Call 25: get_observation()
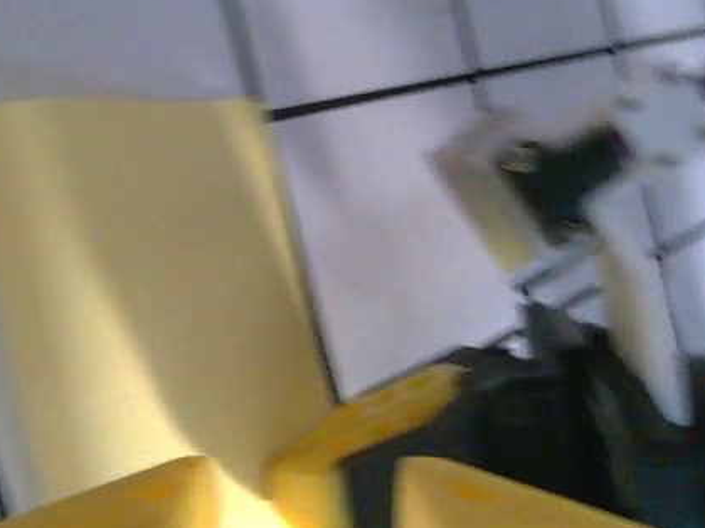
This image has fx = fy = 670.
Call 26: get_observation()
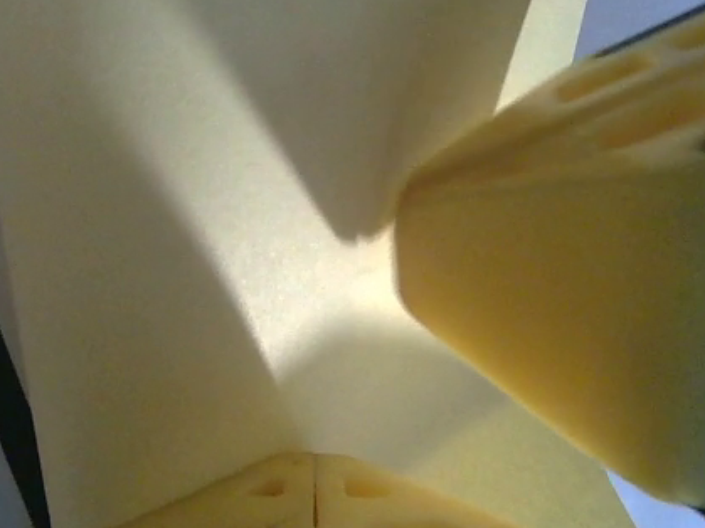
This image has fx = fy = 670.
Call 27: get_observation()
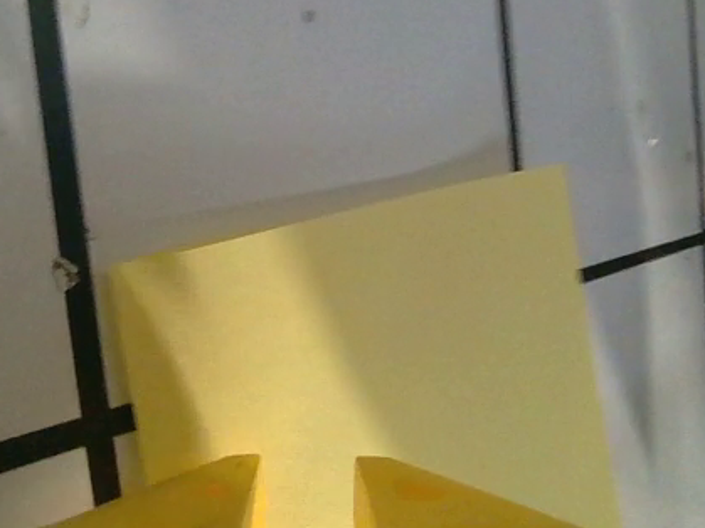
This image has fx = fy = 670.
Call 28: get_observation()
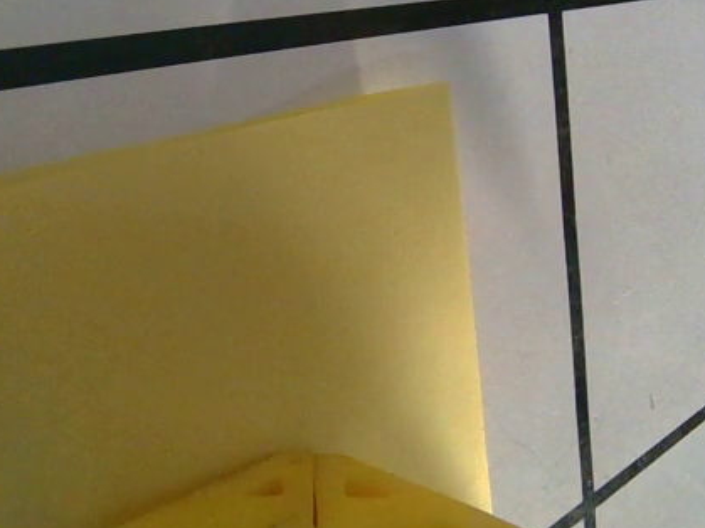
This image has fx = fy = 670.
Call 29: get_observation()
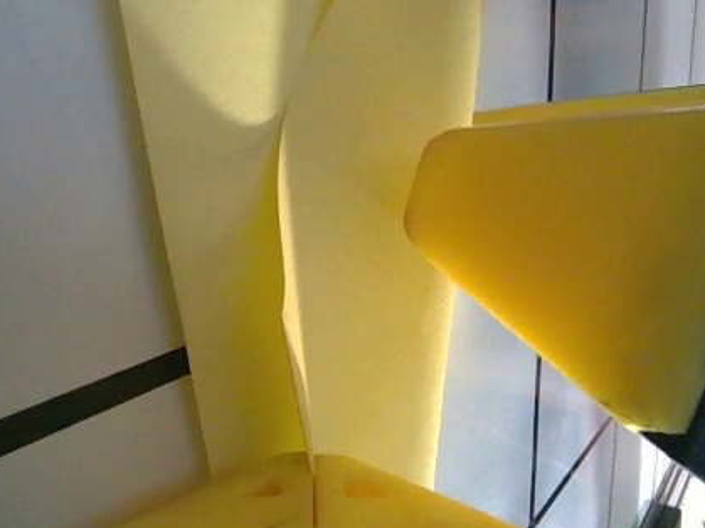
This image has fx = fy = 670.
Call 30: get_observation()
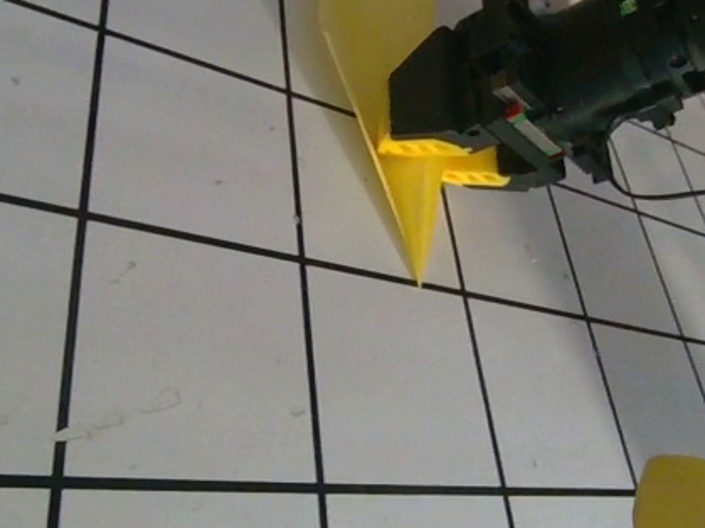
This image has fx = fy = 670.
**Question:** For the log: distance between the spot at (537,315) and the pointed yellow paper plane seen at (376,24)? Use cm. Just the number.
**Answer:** 19

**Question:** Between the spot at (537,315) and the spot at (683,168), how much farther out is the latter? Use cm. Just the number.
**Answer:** 21

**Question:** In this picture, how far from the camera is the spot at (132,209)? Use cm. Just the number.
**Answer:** 26

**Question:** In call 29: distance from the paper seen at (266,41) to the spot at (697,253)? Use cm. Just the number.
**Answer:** 5

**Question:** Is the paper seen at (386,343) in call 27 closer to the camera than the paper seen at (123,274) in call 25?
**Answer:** yes

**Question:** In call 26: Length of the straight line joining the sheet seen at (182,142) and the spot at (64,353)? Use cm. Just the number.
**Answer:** 3

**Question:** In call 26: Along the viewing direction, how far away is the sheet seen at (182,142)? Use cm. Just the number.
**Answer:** 8

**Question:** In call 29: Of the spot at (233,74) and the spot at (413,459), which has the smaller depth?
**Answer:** spot at (233,74)

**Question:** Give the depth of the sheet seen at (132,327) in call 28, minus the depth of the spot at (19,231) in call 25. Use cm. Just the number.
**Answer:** -8

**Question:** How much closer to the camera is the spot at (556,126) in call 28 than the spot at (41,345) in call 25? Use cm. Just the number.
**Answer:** 4

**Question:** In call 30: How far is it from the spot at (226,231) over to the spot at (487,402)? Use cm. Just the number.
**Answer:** 15

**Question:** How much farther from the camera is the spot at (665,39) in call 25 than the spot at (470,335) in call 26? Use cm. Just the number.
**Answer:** 27

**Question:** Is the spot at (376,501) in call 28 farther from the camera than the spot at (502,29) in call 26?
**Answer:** no

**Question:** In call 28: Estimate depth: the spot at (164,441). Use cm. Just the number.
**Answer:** 8

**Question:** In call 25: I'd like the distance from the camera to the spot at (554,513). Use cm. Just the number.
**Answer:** 8

